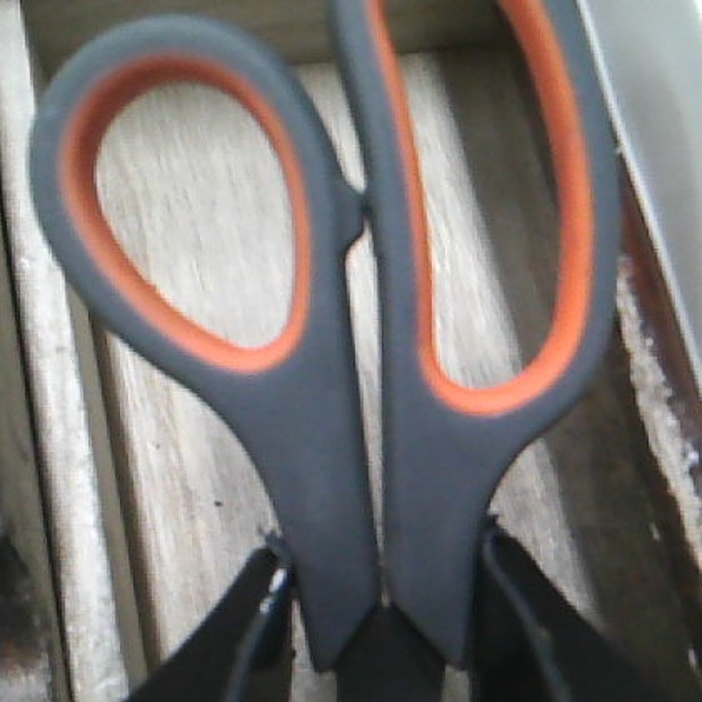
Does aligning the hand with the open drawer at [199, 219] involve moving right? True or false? False
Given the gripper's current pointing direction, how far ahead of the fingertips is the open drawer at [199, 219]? It's 12.1 centimeters.
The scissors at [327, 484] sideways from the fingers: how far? About 0.7 centimeters left, I think.
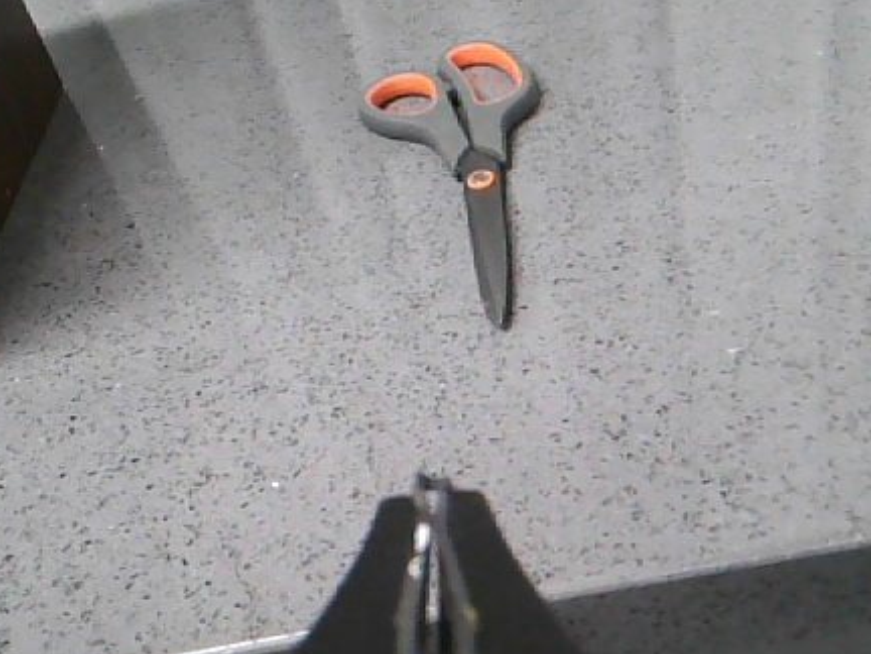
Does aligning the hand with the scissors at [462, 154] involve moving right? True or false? True
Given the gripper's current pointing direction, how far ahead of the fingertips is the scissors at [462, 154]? It's 29.8 centimeters.
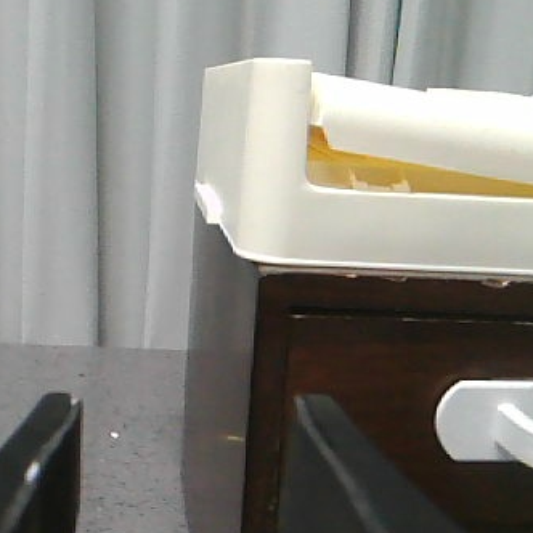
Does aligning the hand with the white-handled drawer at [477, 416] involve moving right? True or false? True
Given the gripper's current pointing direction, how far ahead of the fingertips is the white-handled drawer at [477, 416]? It's 14.5 centimeters.
